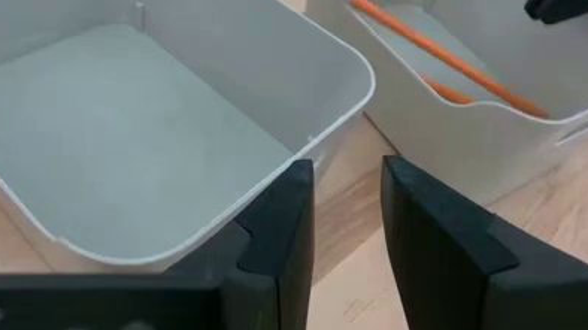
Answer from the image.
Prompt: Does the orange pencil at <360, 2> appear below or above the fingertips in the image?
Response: above

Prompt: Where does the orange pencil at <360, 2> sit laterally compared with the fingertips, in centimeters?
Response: right 2.7 centimeters

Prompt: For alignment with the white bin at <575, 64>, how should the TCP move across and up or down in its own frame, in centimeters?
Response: right 16.8 centimeters / down 3.3 centimeters

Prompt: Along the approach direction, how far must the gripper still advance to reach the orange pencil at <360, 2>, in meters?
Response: 0.215 meters

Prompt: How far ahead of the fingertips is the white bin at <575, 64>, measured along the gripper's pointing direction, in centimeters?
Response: 20.5 centimeters

